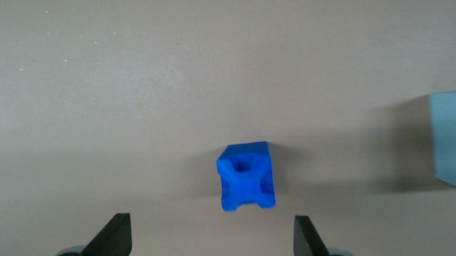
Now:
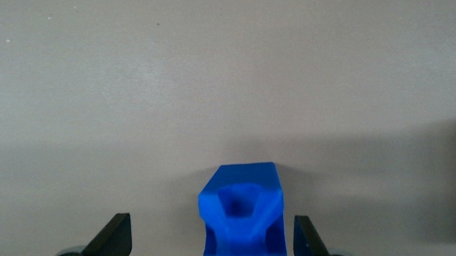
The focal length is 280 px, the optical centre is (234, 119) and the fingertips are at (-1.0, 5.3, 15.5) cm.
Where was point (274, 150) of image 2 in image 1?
[267, 132]
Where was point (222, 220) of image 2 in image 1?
[232, 174]
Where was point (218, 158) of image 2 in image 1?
[226, 140]
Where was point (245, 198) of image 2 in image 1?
[246, 161]
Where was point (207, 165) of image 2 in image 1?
[218, 145]
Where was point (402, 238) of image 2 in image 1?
[363, 191]
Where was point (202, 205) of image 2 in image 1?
[219, 166]
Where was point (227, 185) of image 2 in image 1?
[234, 154]
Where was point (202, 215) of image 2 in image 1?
[219, 172]
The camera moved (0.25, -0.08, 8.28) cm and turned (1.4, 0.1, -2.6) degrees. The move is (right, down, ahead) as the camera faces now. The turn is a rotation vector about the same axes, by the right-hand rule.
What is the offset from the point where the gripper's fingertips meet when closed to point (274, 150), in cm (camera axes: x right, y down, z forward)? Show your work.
Same point in image 1: (267, 132)
Lens distortion: small, but the shift is too small to rely on once the turn is undone
Depth ≈ 22.1 cm
Right of the camera = (x - centre x) · depth / focal length = (274 - 234) · 22.1 / 280 = 3.2 cm
Down from the camera = (y - centre y) · depth / focal length = (150 - 119) · 22.1 / 280 = 2.4 cm
Offset = (right, down, depth) - fingertips = (3.2, 2.4, 22.1) - (-1.0, 5.3, 15.5) = (4.2, -2.9, 6.6) cm
Between the fingers? no
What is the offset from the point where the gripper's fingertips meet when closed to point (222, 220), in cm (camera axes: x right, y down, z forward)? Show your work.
Same point in image 1: (232, 174)
Lens distortion: small
With the camera's turn undone = (232, 174) rotated by (-1.4, -0.1, 2.6) degrees = (229, 181)
Parallax in y = 181 - 220 = -39 px
Pixels from centre = 181 - 119 = 62 px
Depth = (focal length · move down - pixels from centre · move ahead) / parallax = (280 · (-0.08) - 62 · 8.28) / (-39) = (-22.4 - 513.36) / (-39) = -535.76 / (-39) = 13.7 cm
Right of the camera = (x - centre x) · depth / focal length = (222 - 234) · 13.7 / 280 = -0.6 cm
Down from the camera = (y - centre y) · depth / focal length = (220 - 119) · 13.7 / 280 = 4.9 cm
Offset = (right, down, depth) - fingertips = (-0.6, 4.9, 13.7) - (-1.0, 5.3, 15.5) = (0.4, -0.4, -1.8) cm
Between the fingers? yes
